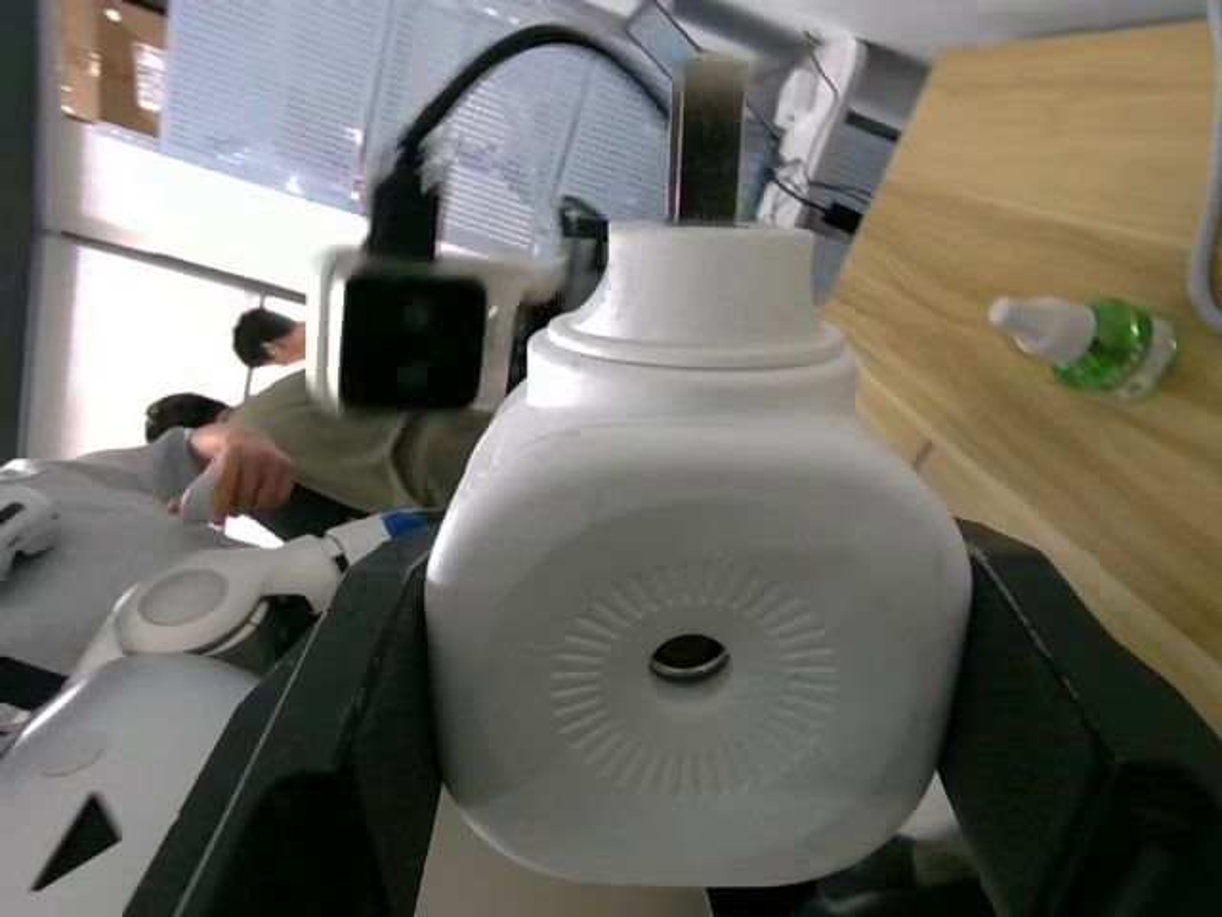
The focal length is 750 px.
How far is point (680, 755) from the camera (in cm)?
8.3
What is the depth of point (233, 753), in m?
0.061
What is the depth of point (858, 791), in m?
0.083
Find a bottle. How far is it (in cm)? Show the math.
Position in the image: (1104, 344)
Edge pixels: (991, 318), (1172, 361)
Apparent size = √((1172 − 991)² + (361 − 318)²) = 186 px
Real size ≈ 8.5 cm
Depth = focal length × real size / apparent size = 750 × 8.5 / 186 = 34.3 cm
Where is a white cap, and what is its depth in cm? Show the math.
Position in the image: (1054, 329)
Edge pixels: (990, 315), (1093, 339)
Apparent size = √((1093 − 990)² + (339 − 315)²) = 106 px
Real size ≈ 4.8 cm
Depth = focal length × real size / apparent size = 750 × 4.8 / 106 = 34.0 cm
